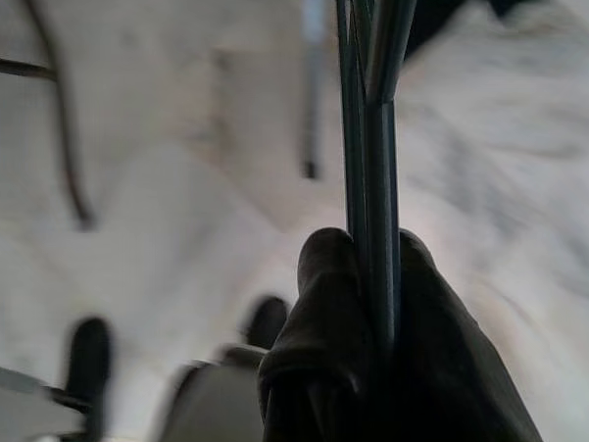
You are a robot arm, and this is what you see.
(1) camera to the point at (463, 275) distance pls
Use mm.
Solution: 625 mm
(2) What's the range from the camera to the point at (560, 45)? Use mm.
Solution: 763 mm
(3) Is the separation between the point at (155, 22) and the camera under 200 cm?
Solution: Yes
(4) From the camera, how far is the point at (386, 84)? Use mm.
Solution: 63 mm
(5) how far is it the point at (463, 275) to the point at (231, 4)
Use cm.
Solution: 64.8 cm
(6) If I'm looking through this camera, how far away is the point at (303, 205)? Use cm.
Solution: 63.2 cm
